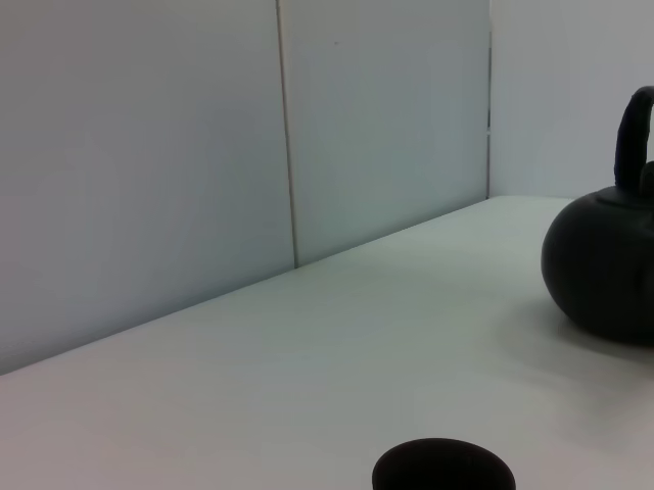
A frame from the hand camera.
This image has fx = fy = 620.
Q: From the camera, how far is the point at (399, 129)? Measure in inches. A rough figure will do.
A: 28 inches
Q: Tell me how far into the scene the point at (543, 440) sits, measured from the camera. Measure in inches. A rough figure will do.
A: 12 inches
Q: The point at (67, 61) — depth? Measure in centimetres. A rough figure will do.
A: 42 centimetres
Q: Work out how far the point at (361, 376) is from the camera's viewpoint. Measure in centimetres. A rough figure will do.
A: 38 centimetres
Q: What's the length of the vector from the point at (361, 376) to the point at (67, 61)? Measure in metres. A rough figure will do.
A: 0.28 metres
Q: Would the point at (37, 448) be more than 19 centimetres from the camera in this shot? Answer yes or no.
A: yes
